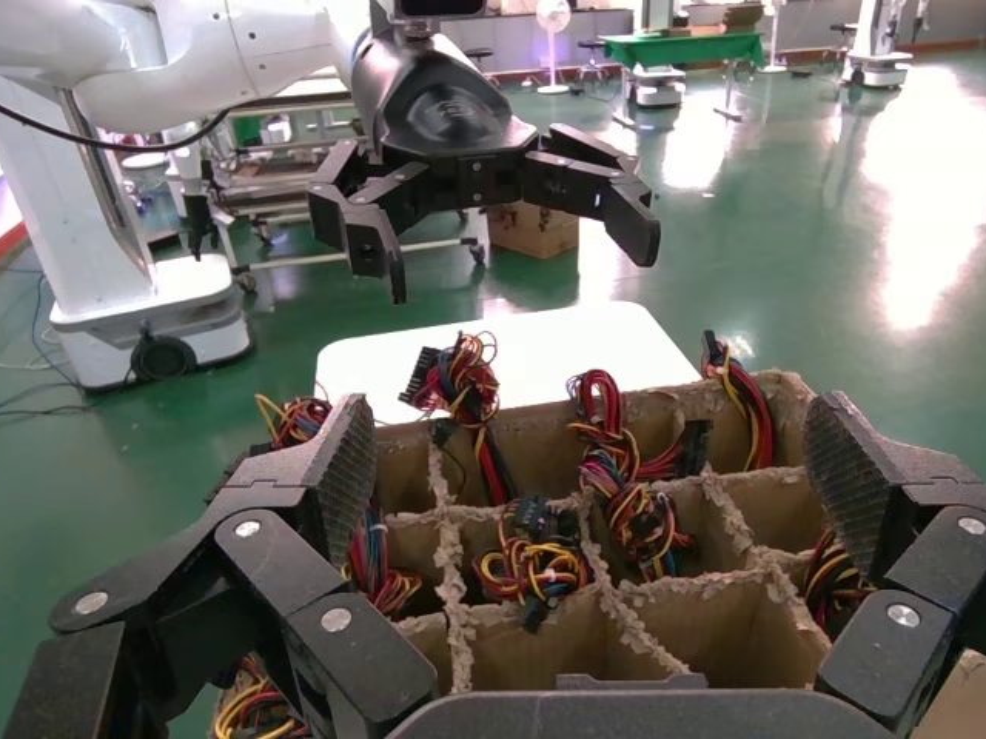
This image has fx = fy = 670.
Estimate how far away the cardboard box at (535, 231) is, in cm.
325.4
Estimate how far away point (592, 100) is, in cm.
628.3
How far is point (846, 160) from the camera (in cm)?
454.8
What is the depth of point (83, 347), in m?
2.245
